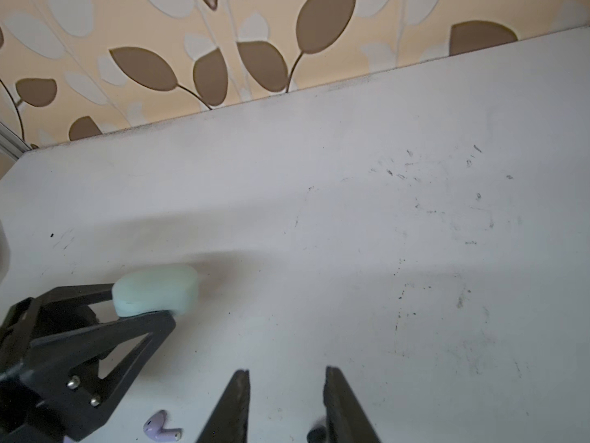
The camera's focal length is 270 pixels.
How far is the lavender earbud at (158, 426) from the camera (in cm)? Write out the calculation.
Actual size ≈ 2.8 cm
Edge pixels: (151, 417), (172, 442)
Size in the image = √((172 - 151)² + (442 - 417)²) = 33 px
Depth = focal length × actual size / size in the image = 270 × 2.8 / 33 = 22.9 cm
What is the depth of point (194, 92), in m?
0.535
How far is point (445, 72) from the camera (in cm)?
40.7
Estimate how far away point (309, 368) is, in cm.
23.2
